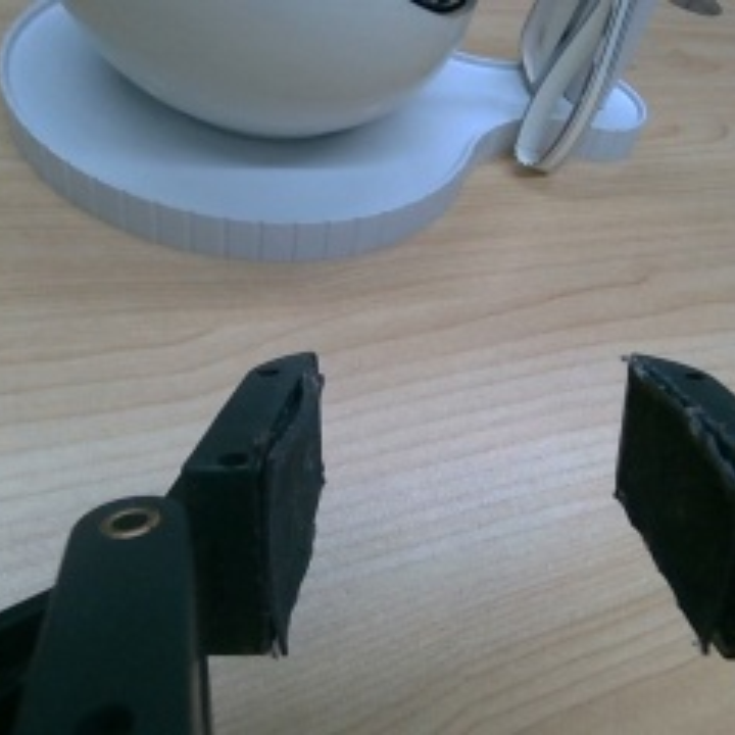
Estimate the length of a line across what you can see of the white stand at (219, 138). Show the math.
True span ≈ 14.9 cm
Edge pixels: (12, 112), (467, 170)
Span in the image = √((467 − 12)² + (170 − 112)²) = 459 px
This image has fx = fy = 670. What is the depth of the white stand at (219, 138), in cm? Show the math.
Distance from the camera = focal length × true span ÷ span in the image = 670 × 14.9 ÷ 459 = 21.7 cm
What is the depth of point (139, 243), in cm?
20.1
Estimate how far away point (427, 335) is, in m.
0.204
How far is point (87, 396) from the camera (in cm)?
16.5
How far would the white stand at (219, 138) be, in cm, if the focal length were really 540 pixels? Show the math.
Distance from the camera = focal length × true span ÷ span in the image = 540 × 14.9 ÷ 459 = 17.5 cm
